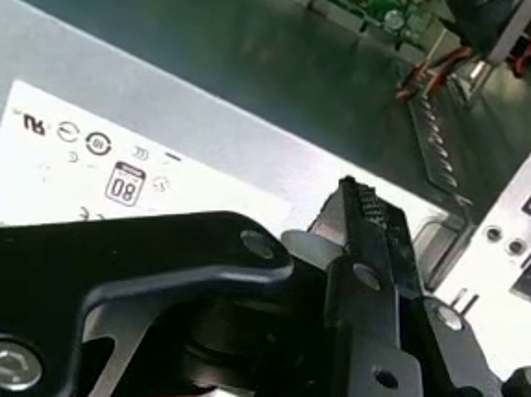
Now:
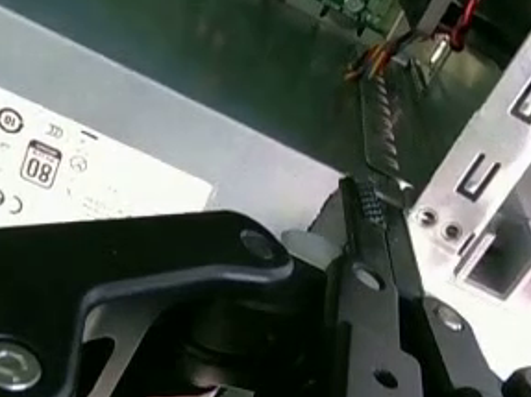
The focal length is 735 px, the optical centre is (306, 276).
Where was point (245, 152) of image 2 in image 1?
[319, 172]
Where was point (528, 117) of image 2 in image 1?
out of view
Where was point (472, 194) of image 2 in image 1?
out of view
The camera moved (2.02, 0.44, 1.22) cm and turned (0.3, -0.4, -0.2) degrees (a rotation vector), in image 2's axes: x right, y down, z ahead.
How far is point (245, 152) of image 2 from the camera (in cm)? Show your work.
In image 1: (319, 172)
Lens distortion: small
Without the rotation = (319, 172) rotated by (-0.3, 0.4, 0.2) degrees = (324, 176)
Parallax in x = 324 - 245 = 79 px
Pixels from centre = 324 - 306 = 18 px
Depth = (focal length · move right - pixels from centre · move ahead) / parallax = (735 · 2.02 - 18 · 1.22) / 79 = (1484.7 - 21.96) / 79 = 1462.74 / 79 = 18.5 cm
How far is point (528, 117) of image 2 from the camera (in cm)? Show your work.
In image 1: out of view, so can't triangulate
Estimated depth ≈ 16.1 cm
